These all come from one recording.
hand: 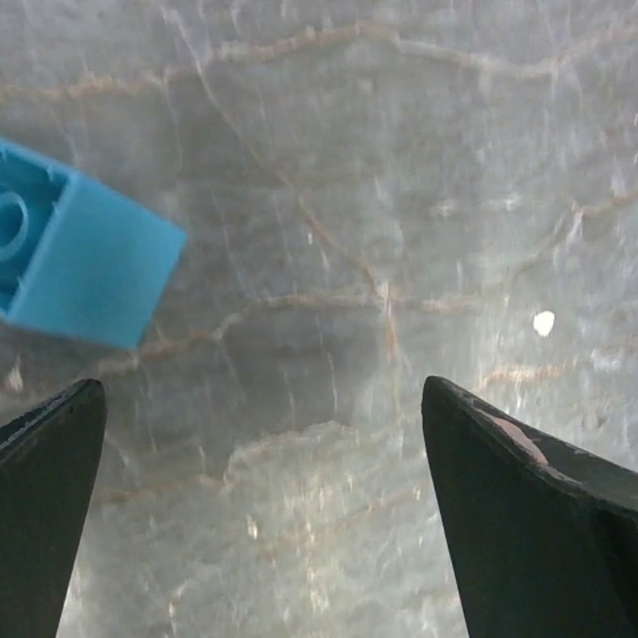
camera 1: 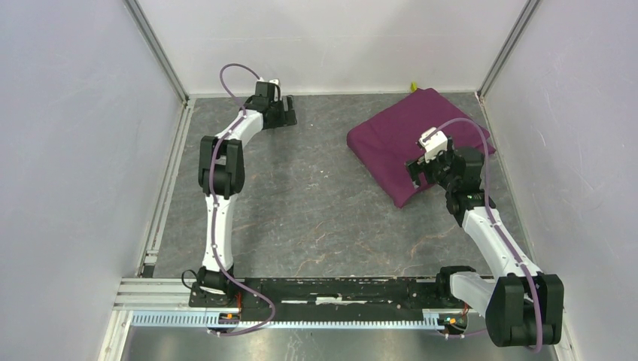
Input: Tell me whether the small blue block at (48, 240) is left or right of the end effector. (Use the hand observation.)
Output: Left
